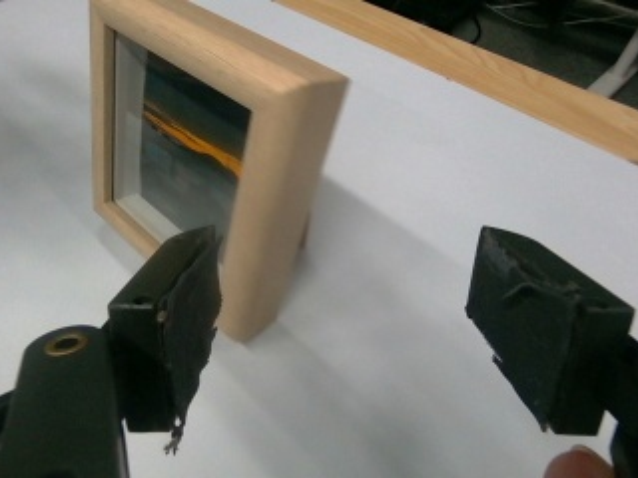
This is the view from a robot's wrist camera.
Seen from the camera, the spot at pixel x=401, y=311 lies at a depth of 8.6 inches.
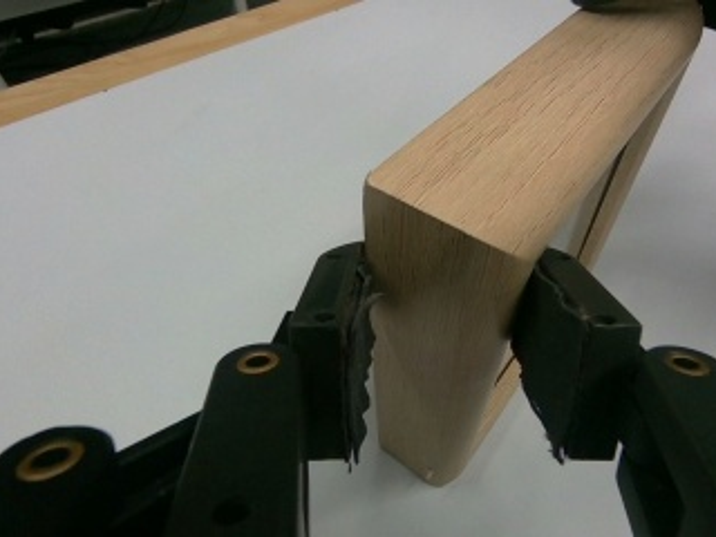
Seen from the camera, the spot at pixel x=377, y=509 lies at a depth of 6.3 inches.
